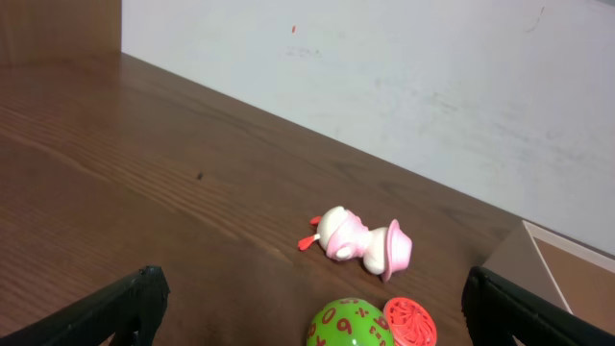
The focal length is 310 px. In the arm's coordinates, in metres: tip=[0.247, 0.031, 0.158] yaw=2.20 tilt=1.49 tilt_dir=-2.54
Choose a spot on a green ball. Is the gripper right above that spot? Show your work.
Green ball: at (349, 323)
Where the gripper would land: below the picture
Offset right in the picture ≈ 0.067 m
Offset up in the picture ≈ 0.068 m
Picture right, in the arm's axes = (cos(yaw), sin(yaw)) = (cos(2.20), sin(2.20)) = (-0.589, 0.808)
Picture up, in the arm's axes = (-sin(yaw), cos(yaw)) = (-0.808, -0.589)
Move = offset right × picture right + offset up × picture up = 0.067 × (-0.589, 0.808) + 0.068 × (-0.808, -0.589) = (-0.094, 0.014) m
New position = tip + move = (0.247, 0.031) + (-0.094, 0.014) = (0.153, 0.045) m
Length of the move = √((-0.094)² + 0.014²) = 0.095 m
Lined up (within 0.02 m)? 0.095 ≥ 0.02, so no
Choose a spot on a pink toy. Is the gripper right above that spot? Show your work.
Pink toy: at (349, 241)
Where the gripper would land: below the picture
Offset right in the picture ≈ 0.091 m
Offset up in the picture ≈ 0.184 m
Picture right, in the arm's axes = (cos(yaw), sin(yaw)) = (cos(2.20), sin(2.20)) = (-0.589, 0.808)
Picture up, in the arm's axes = (-sin(yaw), cos(yaw)) = (-0.808, -0.589)
Move = offset right × picture right + offset up × picture up = 0.091 × (-0.589, 0.808) + 0.184 × (-0.808, -0.589) = (-0.202, -0.035) m
New position = tip + move = (0.247, 0.031) + (-0.202, -0.035) = (0.045, -0.004) m
Length of the move = √((-0.202)² + (-0.035)²) = 0.205 m
Lined up (within 0.02 m)? 0.205 ≥ 0.02, so no
